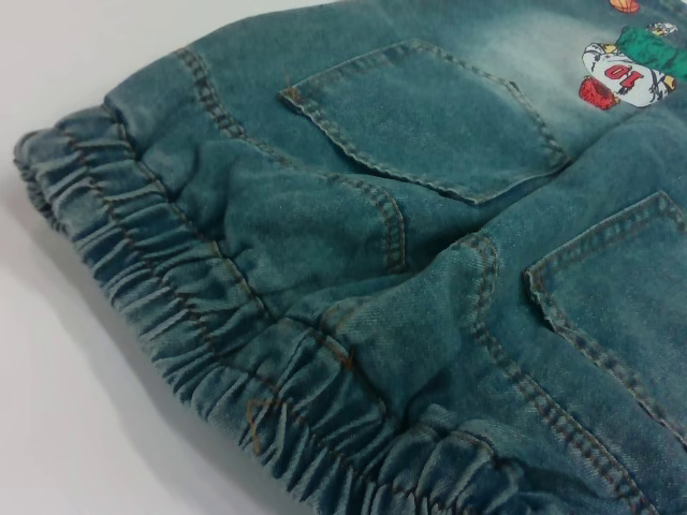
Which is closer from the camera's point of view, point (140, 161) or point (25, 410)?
point (25, 410)

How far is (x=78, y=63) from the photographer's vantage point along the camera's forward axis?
0.296 m

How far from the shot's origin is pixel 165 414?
206 mm

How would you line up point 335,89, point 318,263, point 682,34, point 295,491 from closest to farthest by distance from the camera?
point 295,491 < point 318,263 < point 335,89 < point 682,34

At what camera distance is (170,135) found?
0.256 m

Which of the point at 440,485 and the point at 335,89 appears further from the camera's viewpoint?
the point at 335,89

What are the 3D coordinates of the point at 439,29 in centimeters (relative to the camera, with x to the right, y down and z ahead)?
(6.1, -13.8, 39.1)

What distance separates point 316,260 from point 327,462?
7.5 centimetres

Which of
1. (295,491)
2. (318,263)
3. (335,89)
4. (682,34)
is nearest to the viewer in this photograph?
(295,491)

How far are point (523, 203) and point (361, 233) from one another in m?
0.079

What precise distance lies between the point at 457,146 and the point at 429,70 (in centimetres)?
5.7

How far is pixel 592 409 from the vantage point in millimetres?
239

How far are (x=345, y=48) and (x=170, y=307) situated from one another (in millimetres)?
189

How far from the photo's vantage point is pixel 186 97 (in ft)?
0.886

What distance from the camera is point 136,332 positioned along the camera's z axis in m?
0.209

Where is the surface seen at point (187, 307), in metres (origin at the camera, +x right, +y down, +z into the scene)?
(-0.049, 0.015, 0.215)

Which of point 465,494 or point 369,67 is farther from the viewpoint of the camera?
point 369,67

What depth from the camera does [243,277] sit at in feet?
0.752

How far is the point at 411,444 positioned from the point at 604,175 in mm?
178

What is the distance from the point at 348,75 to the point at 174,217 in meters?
0.138

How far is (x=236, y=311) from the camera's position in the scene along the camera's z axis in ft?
0.720

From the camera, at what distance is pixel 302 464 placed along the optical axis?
0.197 meters

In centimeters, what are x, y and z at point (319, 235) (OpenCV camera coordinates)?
(-0.6, -1.0, 24.5)
